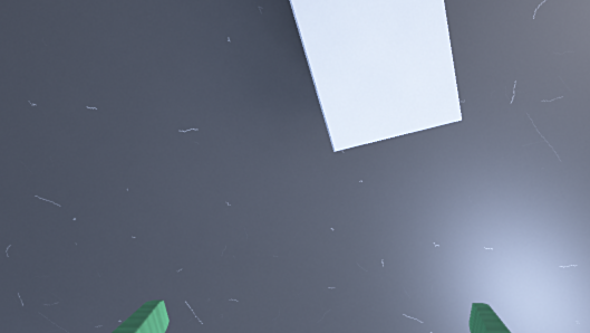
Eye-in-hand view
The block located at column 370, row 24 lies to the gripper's right.
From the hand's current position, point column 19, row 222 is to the left.
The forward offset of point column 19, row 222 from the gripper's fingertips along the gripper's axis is 16.4 cm.
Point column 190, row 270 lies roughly 22.9 cm from the fingertips.
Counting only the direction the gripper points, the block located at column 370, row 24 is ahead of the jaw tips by 7.8 cm.
